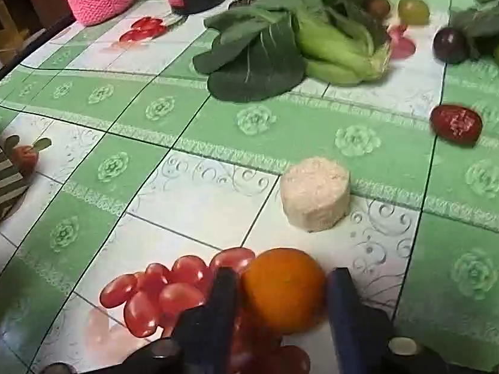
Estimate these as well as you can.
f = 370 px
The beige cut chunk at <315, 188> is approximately 2.7 cm in width.
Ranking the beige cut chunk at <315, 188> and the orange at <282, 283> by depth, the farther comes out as the beige cut chunk.
